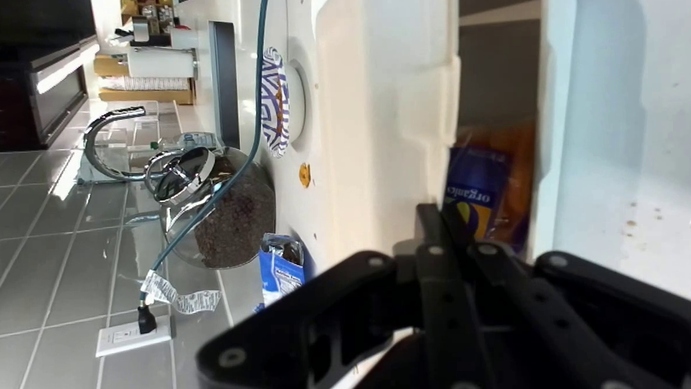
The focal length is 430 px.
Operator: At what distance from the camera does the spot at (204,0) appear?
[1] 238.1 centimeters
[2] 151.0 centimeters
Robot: 2
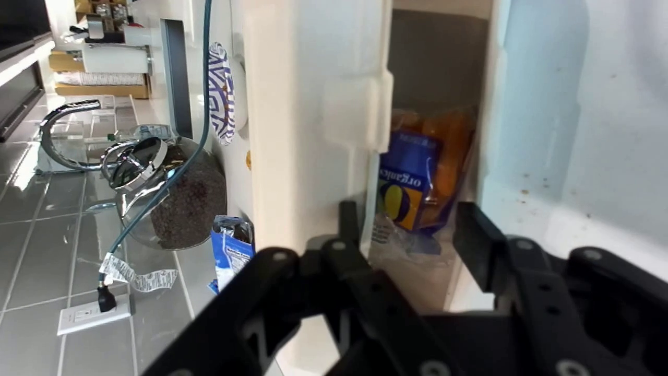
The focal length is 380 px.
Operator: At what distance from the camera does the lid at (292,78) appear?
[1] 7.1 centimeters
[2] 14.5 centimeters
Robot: 2
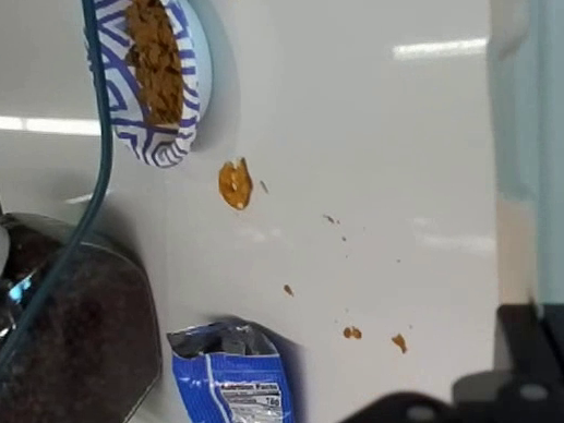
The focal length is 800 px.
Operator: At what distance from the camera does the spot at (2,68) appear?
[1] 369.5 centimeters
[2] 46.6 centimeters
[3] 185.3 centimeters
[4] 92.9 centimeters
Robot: 4
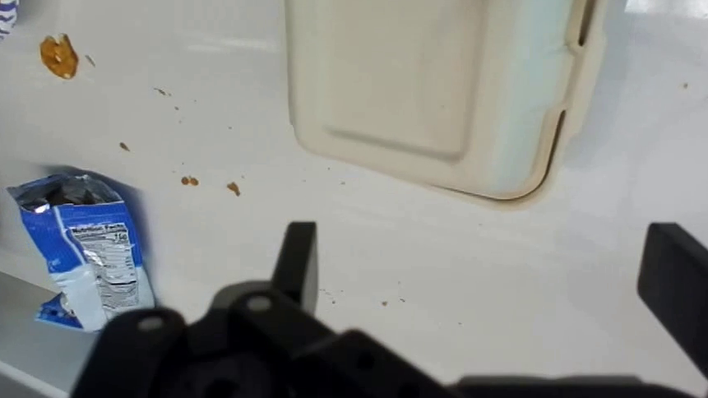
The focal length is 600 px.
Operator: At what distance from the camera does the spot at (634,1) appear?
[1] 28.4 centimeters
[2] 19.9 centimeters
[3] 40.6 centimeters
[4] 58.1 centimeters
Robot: 1
